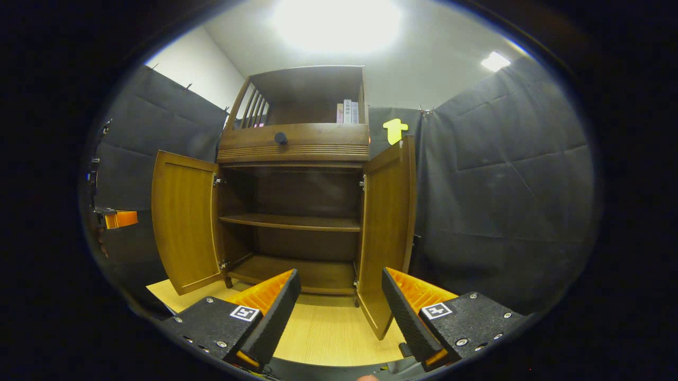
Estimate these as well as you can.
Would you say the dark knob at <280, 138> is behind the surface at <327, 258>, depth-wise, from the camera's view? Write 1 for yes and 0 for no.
0

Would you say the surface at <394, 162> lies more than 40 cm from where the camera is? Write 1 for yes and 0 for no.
0

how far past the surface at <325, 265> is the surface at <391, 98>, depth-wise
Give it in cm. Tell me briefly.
By about 52.0 cm.

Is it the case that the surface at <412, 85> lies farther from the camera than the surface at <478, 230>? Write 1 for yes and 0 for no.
1

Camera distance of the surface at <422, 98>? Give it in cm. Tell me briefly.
It's about 123.8 cm away.

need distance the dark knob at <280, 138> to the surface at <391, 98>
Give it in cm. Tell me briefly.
roughly 132.1 cm

